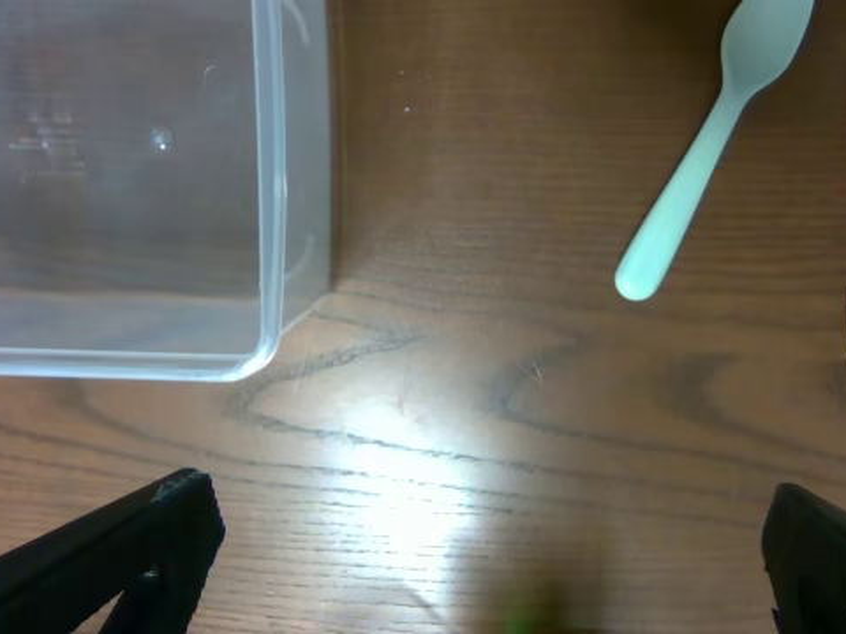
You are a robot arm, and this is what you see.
In the gripper's camera frame, the direction toward the container at (129, 117) is up.
